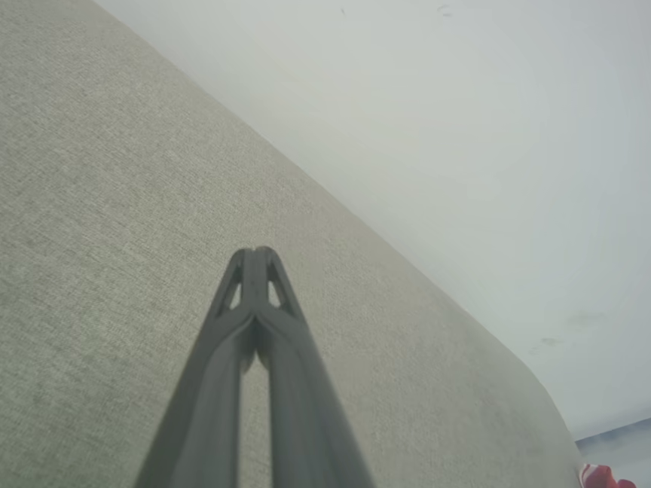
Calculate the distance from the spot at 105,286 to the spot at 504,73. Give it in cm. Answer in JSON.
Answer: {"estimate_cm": 61.8}
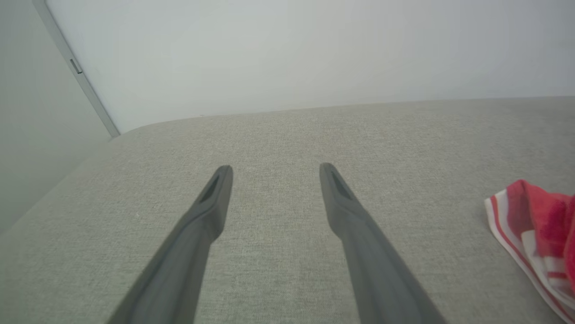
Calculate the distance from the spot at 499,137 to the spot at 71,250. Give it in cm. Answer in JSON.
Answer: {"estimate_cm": 49.7}
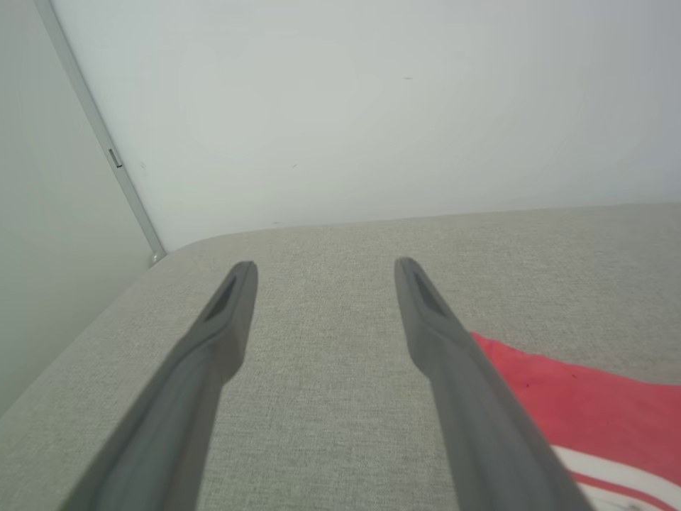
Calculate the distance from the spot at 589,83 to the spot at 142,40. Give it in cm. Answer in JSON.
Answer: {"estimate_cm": 70.8}
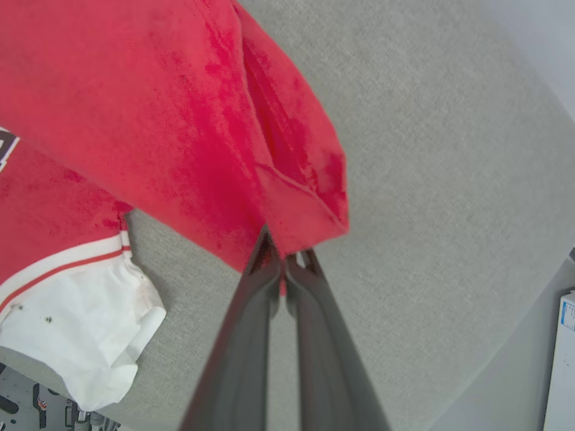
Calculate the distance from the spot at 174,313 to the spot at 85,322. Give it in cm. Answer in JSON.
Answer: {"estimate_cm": 6.2}
